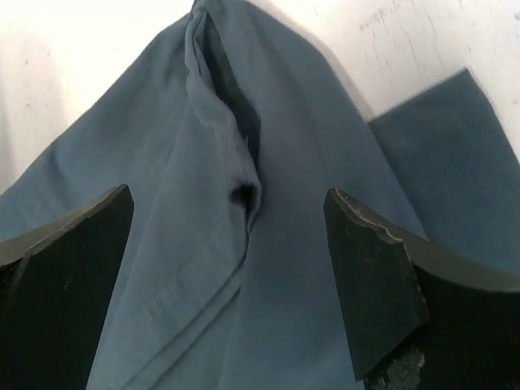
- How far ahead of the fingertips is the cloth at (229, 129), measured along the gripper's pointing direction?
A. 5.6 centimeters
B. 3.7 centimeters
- A
